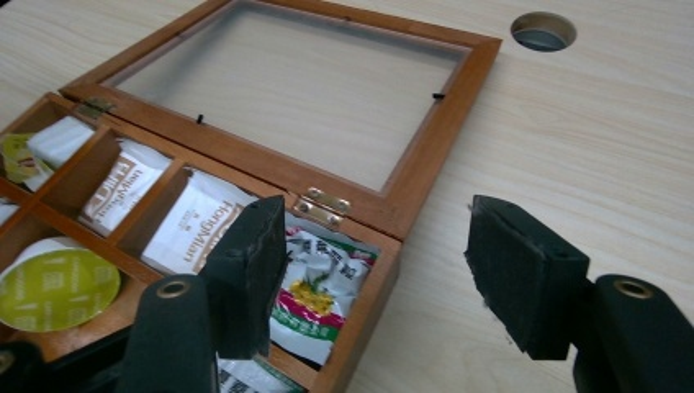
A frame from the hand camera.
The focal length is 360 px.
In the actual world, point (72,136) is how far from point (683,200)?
37.5 cm
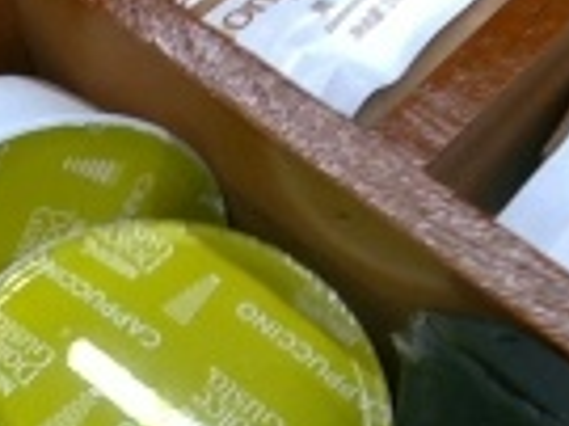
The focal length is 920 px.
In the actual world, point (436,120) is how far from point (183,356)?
3.9 cm
